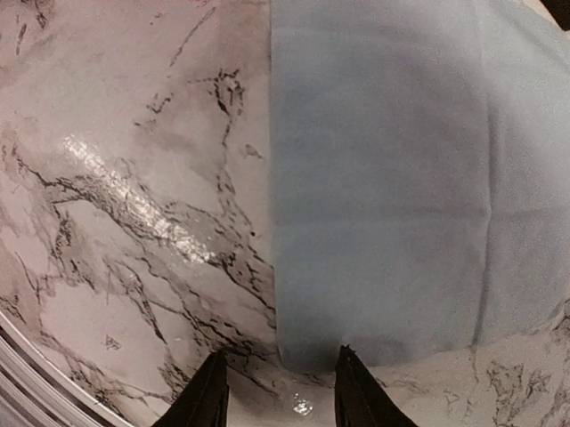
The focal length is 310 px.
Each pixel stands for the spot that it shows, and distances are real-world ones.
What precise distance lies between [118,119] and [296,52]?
0.185 ft

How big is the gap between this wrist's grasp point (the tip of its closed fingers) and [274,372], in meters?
0.004

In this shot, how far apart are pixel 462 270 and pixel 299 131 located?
0.07m

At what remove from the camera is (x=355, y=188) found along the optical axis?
3.41 inches

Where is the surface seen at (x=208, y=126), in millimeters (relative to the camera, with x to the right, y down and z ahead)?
(-19, -24, 83)

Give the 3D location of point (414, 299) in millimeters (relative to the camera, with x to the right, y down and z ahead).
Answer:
(45, 29, 93)

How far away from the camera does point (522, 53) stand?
0.08m

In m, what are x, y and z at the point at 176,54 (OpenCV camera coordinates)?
(-0.030, -0.046, 0.079)

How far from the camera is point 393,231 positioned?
0.09m

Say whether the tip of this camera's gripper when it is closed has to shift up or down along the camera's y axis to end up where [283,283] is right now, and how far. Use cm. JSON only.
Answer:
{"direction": "up", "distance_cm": 3.0}

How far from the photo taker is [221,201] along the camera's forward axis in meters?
0.09

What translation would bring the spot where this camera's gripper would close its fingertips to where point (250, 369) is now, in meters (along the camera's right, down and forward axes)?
(-0.010, 0.002, 0.002)

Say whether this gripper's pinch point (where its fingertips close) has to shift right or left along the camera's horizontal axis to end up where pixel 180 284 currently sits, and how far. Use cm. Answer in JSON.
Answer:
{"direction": "left", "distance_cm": 3.1}

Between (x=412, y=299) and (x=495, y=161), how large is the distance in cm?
5.5

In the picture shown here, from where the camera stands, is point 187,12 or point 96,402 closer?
point 187,12

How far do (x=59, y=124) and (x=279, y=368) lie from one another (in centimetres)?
11.0

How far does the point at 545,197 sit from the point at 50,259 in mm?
187

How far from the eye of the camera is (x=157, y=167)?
8.4cm

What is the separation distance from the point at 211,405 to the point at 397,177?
0.09 metres

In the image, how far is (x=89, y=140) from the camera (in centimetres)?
8.2

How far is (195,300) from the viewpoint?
0.298 ft

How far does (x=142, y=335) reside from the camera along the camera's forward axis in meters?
0.09

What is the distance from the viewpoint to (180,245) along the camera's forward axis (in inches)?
3.46
